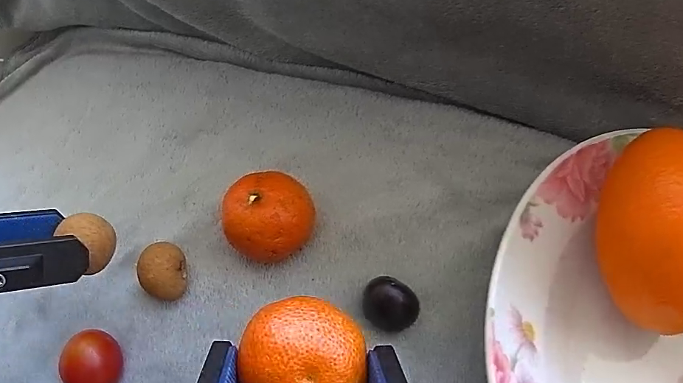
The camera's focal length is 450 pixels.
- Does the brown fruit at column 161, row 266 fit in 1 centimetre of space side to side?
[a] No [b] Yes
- a
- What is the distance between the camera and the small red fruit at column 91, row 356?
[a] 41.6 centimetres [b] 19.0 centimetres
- b
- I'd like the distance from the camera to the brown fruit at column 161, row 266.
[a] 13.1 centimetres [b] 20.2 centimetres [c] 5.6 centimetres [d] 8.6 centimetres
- b
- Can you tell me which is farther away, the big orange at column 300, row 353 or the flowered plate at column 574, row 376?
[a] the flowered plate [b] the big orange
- a
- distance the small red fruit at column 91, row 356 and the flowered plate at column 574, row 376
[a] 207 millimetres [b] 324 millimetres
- a
